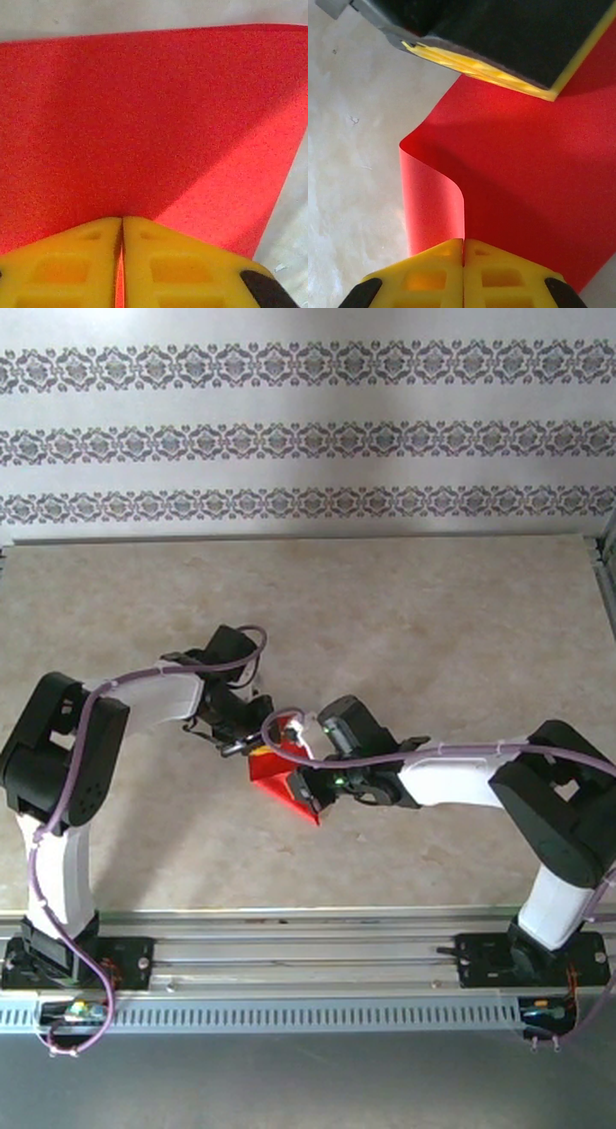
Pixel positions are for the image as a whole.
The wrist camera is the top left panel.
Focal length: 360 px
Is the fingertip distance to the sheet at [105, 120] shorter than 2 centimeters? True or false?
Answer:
False.
